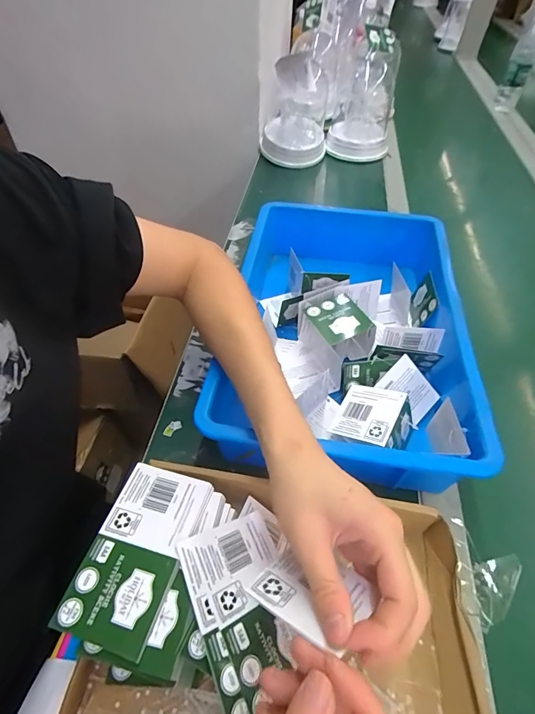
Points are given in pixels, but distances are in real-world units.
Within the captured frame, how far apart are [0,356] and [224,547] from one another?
21.6 cm

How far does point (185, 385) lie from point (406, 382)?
268mm

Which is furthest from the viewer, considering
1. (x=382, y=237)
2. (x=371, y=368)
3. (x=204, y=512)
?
(x=382, y=237)

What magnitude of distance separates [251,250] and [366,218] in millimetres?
191

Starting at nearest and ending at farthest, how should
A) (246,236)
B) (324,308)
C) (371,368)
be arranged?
1. (371,368)
2. (324,308)
3. (246,236)

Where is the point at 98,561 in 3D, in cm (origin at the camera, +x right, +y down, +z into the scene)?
(-12.8, 15.5, 28.8)

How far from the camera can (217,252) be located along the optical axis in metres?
0.410

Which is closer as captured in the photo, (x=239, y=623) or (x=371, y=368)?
(x=239, y=623)

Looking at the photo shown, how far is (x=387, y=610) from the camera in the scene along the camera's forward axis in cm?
21.1

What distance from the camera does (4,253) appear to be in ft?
0.745

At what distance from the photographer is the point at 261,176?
894mm

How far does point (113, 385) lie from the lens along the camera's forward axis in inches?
35.12

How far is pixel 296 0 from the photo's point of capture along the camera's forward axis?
1.217 meters

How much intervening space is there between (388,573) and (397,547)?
1.5cm

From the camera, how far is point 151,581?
0.279 meters

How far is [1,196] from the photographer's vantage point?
0.724 ft

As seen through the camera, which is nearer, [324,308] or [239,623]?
[239,623]

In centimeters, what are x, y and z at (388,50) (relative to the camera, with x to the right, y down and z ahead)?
(26.1, -66.3, 82.2)

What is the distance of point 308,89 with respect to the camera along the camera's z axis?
0.745 m

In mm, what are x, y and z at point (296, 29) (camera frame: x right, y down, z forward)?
(90, -1026, 1191)

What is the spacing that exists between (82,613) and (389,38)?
1109 mm

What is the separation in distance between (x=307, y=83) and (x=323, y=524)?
2.678ft

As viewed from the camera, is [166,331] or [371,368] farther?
[166,331]
